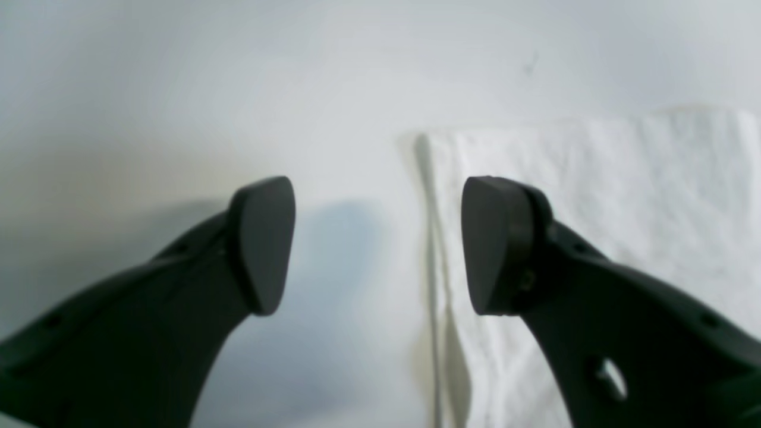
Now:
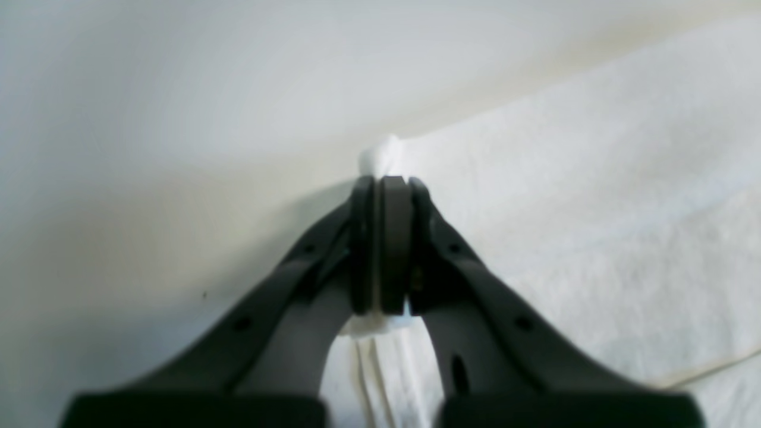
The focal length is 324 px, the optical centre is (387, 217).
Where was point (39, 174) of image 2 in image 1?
[23, 248]
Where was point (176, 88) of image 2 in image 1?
[225, 176]
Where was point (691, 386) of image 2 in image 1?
out of view
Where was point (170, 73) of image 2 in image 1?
[220, 156]
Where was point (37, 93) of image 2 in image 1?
[37, 143]
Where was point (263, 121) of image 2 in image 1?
[329, 238]
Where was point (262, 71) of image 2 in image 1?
[335, 177]
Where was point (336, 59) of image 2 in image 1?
[424, 181]
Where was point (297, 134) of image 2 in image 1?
[368, 261]
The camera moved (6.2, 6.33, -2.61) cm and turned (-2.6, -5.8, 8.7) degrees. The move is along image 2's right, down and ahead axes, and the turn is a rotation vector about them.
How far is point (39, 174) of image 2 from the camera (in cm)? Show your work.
Match in image 1: (23, 248)
Lens distortion: too large to triangulate
Depth by eye ≈ 20.8 cm
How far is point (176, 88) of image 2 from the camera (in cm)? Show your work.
Match in image 1: (225, 176)
Lens distortion: small
With the camera's turn undone = (225, 176) rotated by (2.6, 5.8, -8.7) degrees = (258, 185)
Shift in y = 185 − 88 = 97 px
Pixels from centre = 185 − 217 = -32 px
Depth = (focal length × move down − pixels from centre × move ahead) / shift = (324 × 6.33 − (-32) × (-2.61)) / 97 = (2050.92 − 83.52) / 97 = 1967.4 / 97 = 20.3 cm
